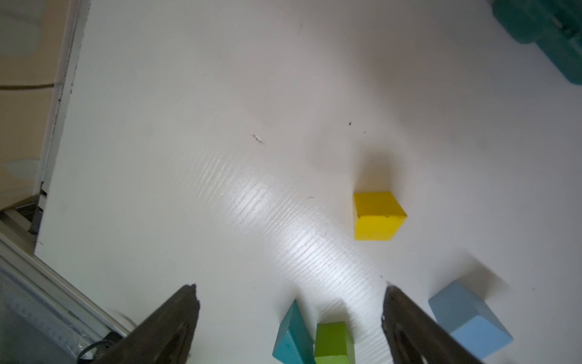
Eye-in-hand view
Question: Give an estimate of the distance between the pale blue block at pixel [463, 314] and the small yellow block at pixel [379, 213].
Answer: 9.4 cm

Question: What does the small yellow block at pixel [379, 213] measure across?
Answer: 3.2 cm

